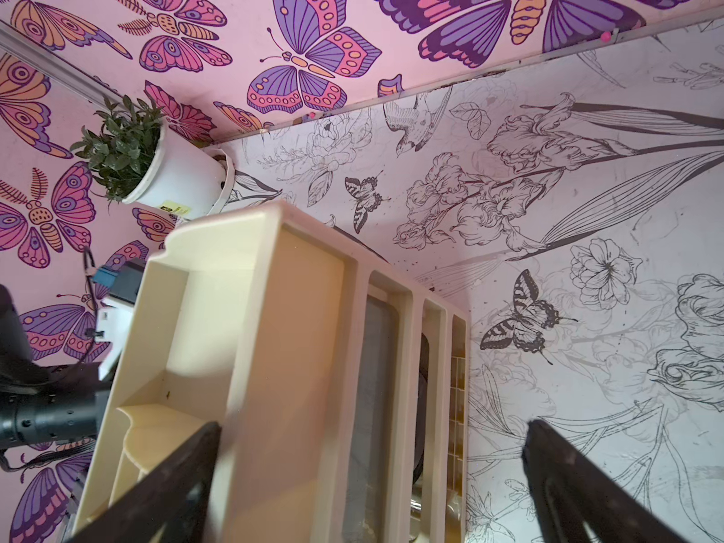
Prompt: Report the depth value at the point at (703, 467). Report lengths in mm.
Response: 223

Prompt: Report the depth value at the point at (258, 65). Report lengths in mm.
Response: 513

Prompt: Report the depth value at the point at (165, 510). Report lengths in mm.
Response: 72

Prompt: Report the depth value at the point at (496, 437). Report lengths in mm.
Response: 298

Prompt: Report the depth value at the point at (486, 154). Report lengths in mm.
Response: 371

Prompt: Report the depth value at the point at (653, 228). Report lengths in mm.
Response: 270

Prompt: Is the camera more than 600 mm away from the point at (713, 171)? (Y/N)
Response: N

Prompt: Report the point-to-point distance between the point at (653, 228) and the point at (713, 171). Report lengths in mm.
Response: 64

